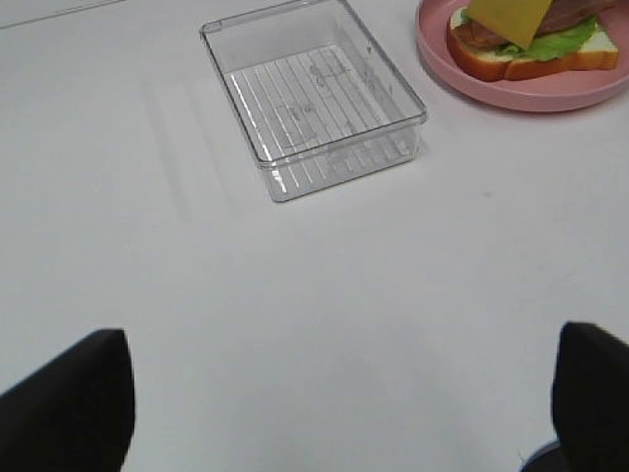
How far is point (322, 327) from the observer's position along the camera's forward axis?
40.8 cm

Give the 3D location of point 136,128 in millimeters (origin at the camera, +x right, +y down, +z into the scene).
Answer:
(-153, -93, 541)

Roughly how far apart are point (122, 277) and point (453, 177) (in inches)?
10.03

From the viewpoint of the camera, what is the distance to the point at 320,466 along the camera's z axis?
1.162ft

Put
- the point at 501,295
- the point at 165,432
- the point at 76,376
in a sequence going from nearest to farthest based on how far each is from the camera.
the point at 76,376 → the point at 165,432 → the point at 501,295

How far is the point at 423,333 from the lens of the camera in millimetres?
398

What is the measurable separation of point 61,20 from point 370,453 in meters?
0.541

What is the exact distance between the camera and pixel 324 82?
0.561m

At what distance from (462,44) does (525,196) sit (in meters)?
0.163

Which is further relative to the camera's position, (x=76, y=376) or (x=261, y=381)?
(x=261, y=381)

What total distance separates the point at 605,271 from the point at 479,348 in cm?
10.8

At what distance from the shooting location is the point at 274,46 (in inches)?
22.76

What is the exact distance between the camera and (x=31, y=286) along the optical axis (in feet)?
1.462

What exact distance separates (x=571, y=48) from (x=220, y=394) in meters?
0.402

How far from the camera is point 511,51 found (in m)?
0.529

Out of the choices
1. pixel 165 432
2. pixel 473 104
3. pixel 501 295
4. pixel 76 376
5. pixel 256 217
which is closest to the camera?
pixel 76 376

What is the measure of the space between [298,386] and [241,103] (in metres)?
0.273

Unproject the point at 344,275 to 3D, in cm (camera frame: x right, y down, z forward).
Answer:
(2.1, 2.7, 43.1)

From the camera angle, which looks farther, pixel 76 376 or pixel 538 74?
pixel 538 74

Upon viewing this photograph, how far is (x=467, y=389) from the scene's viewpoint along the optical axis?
374 millimetres

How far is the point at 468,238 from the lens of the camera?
442mm

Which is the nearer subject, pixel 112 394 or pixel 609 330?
pixel 112 394

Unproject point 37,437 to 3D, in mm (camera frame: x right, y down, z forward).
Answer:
(-37, 27, 89)
